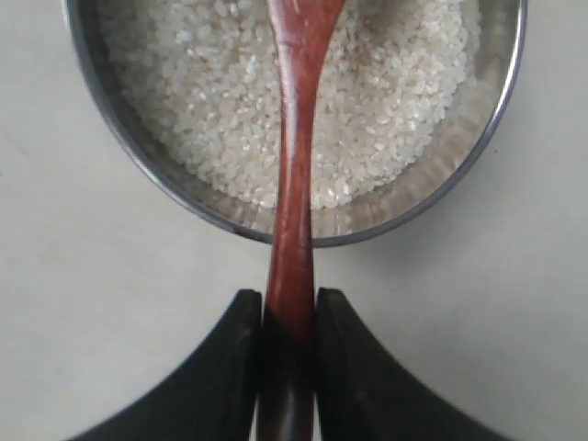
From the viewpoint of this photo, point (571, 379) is 297 mm away.
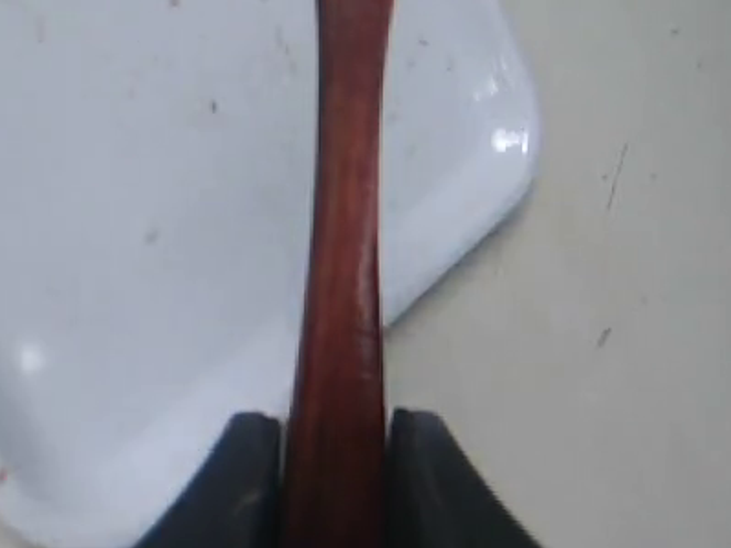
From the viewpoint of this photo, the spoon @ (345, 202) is 105 mm away.
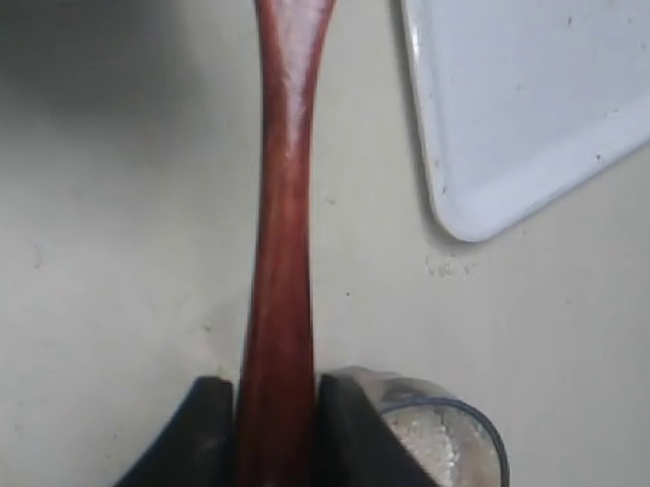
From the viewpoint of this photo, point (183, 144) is 219 mm away.
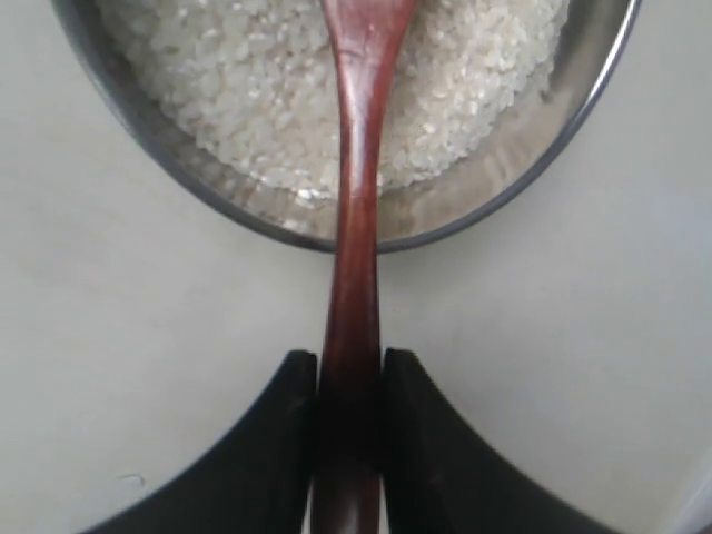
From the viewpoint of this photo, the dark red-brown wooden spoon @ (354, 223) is 104 mm away.
